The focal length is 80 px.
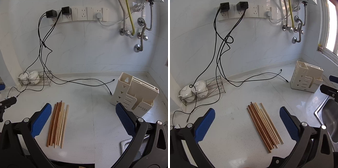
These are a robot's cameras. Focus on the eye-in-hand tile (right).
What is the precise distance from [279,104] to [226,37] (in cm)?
40.4

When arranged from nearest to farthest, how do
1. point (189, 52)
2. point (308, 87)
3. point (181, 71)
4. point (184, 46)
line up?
1. point (184, 46)
2. point (189, 52)
3. point (181, 71)
4. point (308, 87)

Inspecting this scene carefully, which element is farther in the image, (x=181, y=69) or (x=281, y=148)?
(x=181, y=69)

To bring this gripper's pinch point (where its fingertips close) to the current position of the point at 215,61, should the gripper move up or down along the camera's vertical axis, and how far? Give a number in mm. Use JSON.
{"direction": "up", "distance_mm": 174}

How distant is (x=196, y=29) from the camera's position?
0.24 meters

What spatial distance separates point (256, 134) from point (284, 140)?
0.13 meters

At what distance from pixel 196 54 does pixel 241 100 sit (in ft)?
1.22

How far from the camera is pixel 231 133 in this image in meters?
0.29

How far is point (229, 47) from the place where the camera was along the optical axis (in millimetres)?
407

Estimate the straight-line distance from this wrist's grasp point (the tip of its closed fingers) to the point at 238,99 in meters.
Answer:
0.32

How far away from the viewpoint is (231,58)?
0.46 meters

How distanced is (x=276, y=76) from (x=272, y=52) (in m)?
0.18

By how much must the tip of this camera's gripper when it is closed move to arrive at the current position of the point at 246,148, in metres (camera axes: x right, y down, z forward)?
(-0.014, 0.228, 0.118)

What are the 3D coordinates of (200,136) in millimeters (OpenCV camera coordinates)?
(-57, 57, 58)

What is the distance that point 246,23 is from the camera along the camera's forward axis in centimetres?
34.6

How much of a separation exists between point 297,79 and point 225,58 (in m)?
0.45

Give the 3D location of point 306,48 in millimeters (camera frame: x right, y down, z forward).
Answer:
(576, -383, 663)

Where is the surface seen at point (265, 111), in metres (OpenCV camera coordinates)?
(0.060, 0.138, 0.375)

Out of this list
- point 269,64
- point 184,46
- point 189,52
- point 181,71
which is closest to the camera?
point 184,46

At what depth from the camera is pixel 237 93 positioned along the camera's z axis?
46.2 centimetres

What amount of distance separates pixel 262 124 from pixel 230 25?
0.52 m

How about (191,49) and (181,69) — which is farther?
(181,69)

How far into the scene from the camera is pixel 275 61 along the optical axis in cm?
63.9

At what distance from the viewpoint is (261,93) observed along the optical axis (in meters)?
0.47

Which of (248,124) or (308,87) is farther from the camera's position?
(308,87)

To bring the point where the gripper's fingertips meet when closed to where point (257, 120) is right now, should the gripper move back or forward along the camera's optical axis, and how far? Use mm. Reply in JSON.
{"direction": "forward", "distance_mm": 212}

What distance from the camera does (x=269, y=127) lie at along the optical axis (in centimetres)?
31.6
